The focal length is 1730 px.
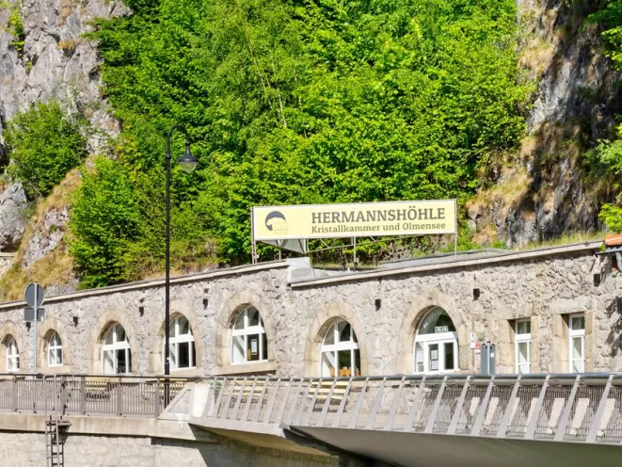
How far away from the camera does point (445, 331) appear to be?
3726cm

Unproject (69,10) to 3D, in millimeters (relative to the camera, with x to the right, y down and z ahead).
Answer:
(-9665, -8917, 70595)

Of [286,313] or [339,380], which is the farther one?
[286,313]

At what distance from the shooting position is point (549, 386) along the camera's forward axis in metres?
22.8

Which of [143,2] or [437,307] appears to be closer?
[437,307]

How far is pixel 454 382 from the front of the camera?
1050 inches

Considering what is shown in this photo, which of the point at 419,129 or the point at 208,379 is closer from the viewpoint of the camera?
the point at 208,379

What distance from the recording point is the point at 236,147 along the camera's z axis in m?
59.8

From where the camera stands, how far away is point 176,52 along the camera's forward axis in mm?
63760

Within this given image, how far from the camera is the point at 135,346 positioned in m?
49.3

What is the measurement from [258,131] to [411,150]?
35.1 ft

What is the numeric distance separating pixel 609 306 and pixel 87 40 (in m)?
40.4

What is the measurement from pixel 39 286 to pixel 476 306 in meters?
23.9

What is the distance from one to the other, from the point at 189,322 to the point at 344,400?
1649 centimetres

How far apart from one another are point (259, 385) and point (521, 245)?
11.4 metres

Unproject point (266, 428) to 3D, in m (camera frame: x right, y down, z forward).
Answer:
(-0.85, 3.77, 33.54)

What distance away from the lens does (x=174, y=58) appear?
63.7 m

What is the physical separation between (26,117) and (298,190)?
21.5m

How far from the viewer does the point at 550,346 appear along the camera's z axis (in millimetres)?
33595

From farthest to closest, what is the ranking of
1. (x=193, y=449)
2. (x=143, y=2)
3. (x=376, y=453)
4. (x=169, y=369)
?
(x=143, y=2), (x=169, y=369), (x=193, y=449), (x=376, y=453)

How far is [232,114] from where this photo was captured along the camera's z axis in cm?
5936

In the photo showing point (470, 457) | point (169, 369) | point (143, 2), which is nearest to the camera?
point (470, 457)

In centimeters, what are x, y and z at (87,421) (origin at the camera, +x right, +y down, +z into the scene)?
(-541, 455, 4237)
